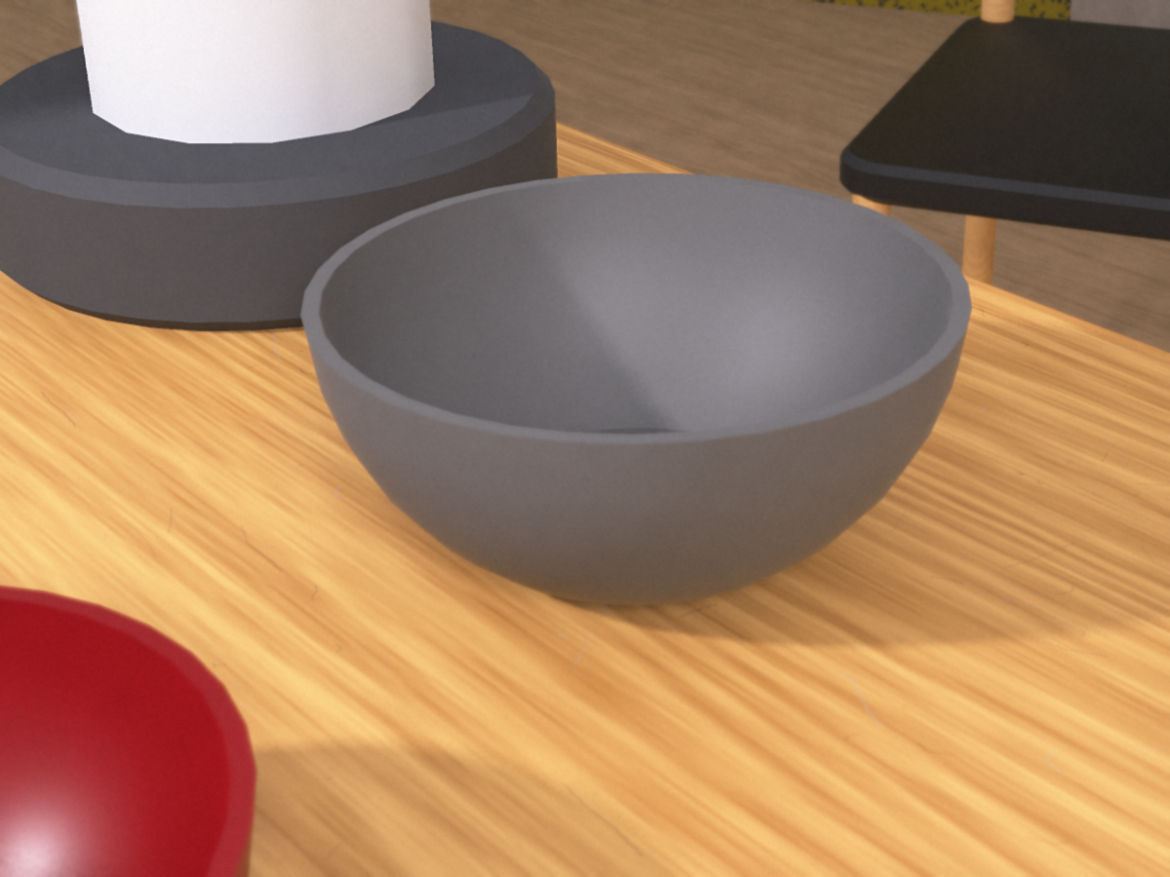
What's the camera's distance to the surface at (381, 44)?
17.6 in.
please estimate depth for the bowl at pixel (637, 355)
15.0 in.
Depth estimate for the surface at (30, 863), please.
10.2 in.
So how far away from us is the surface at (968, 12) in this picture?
131.7 in.
